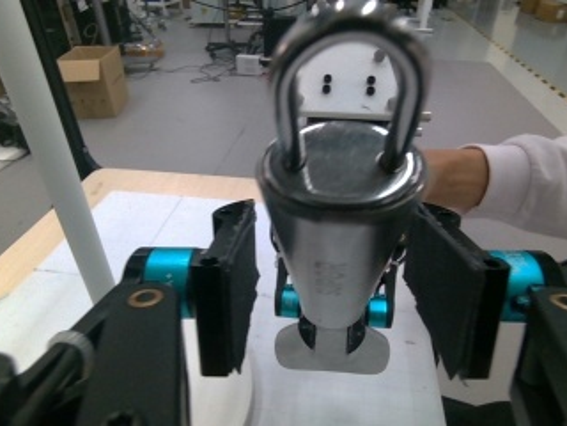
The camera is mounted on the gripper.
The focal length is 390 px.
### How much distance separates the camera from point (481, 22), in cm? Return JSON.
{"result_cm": 407.5}

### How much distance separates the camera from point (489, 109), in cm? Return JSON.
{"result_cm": 249.9}

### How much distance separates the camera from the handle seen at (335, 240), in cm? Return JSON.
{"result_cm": 10.0}

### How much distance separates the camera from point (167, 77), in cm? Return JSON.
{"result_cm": 293.3}

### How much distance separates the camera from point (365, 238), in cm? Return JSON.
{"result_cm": 10.0}

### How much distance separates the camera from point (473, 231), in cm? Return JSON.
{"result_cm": 145.6}

